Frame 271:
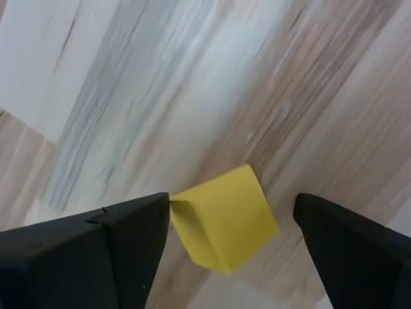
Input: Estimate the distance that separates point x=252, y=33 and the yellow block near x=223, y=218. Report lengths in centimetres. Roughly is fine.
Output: Straight line: 7 centimeters.
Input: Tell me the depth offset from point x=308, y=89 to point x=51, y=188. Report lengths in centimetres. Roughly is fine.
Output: Point x=51, y=188 is 3 centimeters farther back.
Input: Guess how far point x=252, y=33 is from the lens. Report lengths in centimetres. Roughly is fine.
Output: The depth is 11 centimeters.
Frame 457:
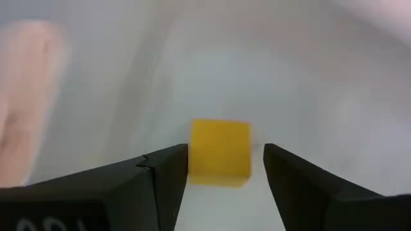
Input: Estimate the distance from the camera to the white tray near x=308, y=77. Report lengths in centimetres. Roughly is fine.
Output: 14 centimeters.
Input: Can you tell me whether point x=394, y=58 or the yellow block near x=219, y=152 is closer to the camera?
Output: The yellow block near x=219, y=152 is nearer.
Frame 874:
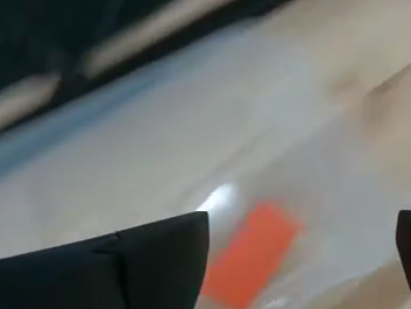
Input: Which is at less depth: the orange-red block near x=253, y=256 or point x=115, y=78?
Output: Should be the orange-red block near x=253, y=256.
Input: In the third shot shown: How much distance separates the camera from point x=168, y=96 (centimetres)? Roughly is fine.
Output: Somewhere near 28 centimeters.
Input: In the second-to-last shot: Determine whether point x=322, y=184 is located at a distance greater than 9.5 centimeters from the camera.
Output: No.
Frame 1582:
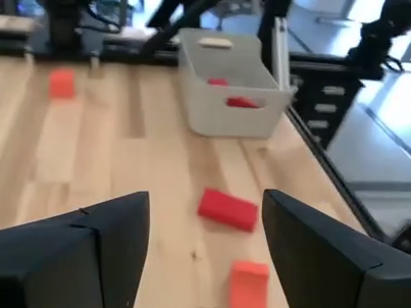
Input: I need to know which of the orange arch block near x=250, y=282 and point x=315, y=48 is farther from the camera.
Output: Probably point x=315, y=48.
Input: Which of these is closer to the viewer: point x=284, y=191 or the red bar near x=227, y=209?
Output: The red bar near x=227, y=209 is closest.
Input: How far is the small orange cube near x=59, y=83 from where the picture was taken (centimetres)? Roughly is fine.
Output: I'd estimate 46 centimeters.
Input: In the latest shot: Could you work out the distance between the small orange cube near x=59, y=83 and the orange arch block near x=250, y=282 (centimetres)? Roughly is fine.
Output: Looks like 38 centimeters.
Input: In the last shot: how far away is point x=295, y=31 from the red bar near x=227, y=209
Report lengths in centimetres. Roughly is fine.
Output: 354 centimeters
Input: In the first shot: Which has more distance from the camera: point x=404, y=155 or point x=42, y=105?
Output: I'd go with point x=42, y=105.
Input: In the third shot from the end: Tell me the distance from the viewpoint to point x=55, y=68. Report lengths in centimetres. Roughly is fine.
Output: I'd say 13 centimeters.
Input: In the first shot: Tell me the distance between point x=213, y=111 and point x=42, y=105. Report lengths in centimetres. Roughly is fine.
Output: I get 8 centimeters.
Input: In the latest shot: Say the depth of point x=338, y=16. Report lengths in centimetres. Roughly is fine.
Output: 396 centimeters.
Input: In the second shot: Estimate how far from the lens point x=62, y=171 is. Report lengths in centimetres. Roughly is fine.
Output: The depth is 13 centimeters.
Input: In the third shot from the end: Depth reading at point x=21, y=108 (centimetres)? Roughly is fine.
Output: Point x=21, y=108 sits about 13 centimeters away.
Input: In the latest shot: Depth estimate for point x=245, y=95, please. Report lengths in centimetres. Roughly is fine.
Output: 44 centimeters from the camera.
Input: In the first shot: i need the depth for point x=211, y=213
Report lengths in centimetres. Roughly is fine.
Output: The camera is 11 centimeters from point x=211, y=213.
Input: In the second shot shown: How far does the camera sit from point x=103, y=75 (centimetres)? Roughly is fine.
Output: Approximately 13 centimeters.
